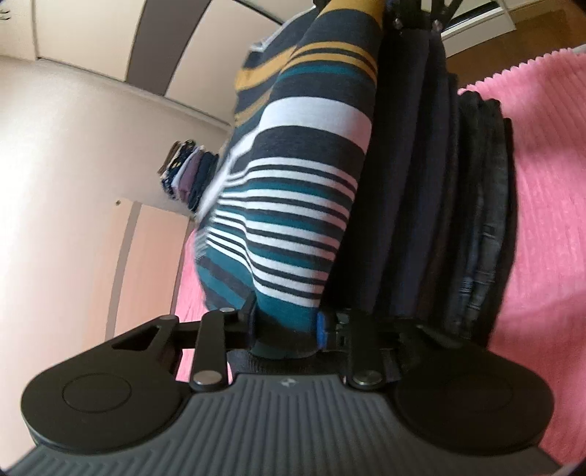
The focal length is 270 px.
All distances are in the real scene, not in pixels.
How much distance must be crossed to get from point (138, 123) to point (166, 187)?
21.81 inches

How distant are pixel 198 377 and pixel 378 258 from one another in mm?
119

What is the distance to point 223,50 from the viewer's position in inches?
45.92

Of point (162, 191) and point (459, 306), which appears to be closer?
point (459, 306)

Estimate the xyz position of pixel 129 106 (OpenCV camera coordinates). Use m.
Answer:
(-1.080, -0.901, 1.409)

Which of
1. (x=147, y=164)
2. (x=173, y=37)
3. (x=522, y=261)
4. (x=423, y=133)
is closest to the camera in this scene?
(x=423, y=133)

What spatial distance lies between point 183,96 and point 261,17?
2.437 ft

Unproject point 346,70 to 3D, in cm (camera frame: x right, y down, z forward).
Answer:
(3.0, -9.3, 12.5)

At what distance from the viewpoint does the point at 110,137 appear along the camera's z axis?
131.3cm

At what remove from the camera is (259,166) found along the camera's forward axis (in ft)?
0.409

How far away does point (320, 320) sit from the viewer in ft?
0.368

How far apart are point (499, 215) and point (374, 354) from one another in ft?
0.850

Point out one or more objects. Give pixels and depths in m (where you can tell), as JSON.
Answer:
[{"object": "pink ribbed bed cover", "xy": [549, 205]}, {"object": "folded striped garment", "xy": [304, 205], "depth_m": 0.118}]

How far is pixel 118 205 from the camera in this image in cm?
127.7

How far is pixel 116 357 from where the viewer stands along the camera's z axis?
0.061 meters

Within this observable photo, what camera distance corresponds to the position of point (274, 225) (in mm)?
120

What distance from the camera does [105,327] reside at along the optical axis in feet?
3.637

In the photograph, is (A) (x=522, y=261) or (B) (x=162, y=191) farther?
(B) (x=162, y=191)
